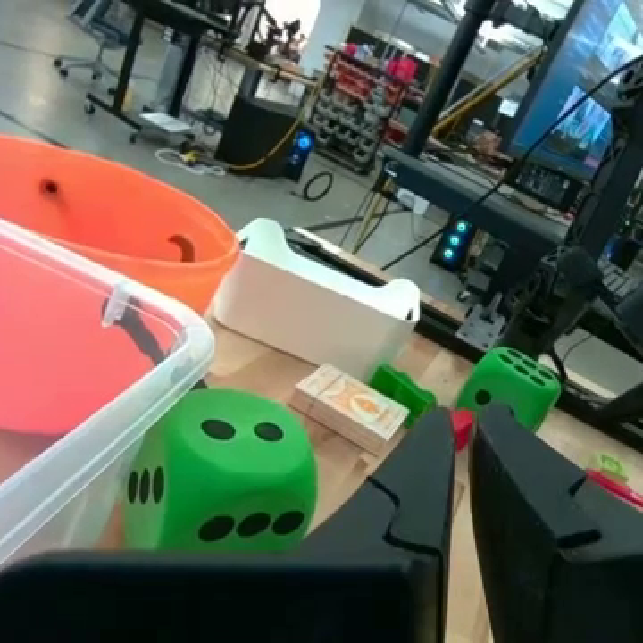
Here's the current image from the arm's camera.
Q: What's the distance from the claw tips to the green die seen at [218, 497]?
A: 19.3 centimetres
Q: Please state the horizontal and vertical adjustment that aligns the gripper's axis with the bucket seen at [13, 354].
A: left: 20.4 centimetres / down: 5.4 centimetres
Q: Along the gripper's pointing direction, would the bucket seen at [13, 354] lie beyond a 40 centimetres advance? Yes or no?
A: no
